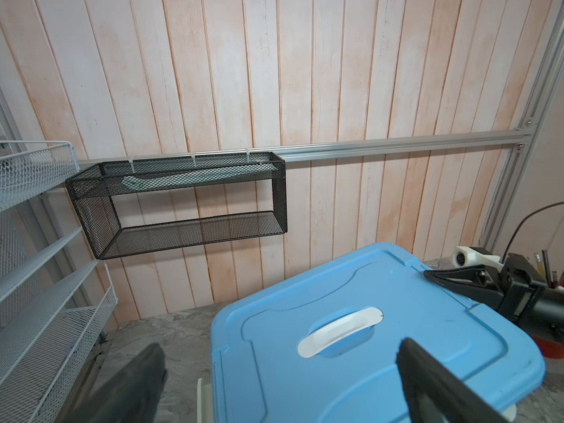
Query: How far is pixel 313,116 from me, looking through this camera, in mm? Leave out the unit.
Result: 557
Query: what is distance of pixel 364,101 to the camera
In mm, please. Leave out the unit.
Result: 575
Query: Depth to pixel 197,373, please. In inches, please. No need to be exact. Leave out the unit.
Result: 19
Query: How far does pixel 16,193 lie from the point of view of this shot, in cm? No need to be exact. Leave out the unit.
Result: 30
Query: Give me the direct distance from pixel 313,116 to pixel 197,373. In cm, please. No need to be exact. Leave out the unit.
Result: 58
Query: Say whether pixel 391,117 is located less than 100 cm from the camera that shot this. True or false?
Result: true
